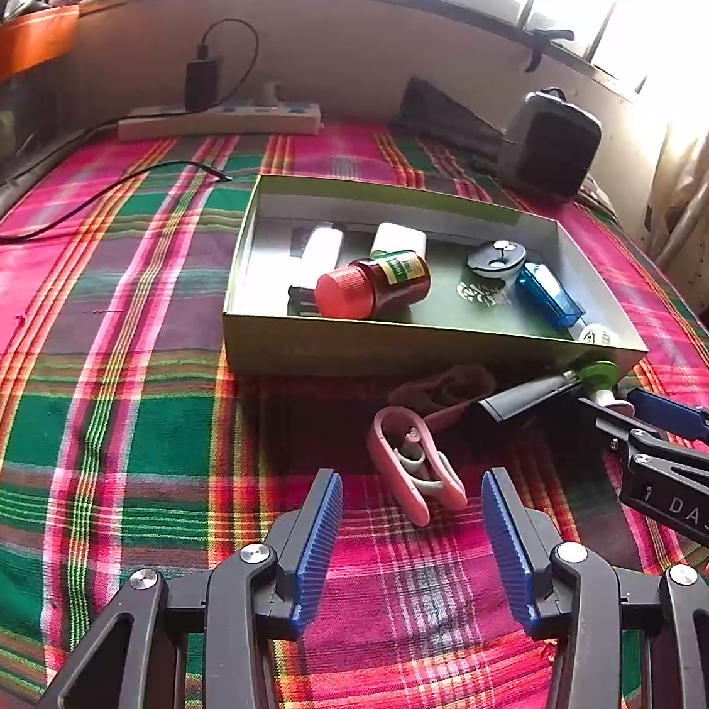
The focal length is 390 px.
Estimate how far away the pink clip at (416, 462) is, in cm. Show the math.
Real size ≈ 2.4 cm
Edge pixels: (384, 482), (437, 449)
Size in pixels = √((437 - 384)² + (482 - 449)²) = 62 px
Distance = focal length · real size / size in pixels = 390 · 2.4 / 62 = 15.1 cm
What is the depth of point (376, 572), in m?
0.131
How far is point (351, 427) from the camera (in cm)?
16.7
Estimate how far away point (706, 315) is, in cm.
62.3
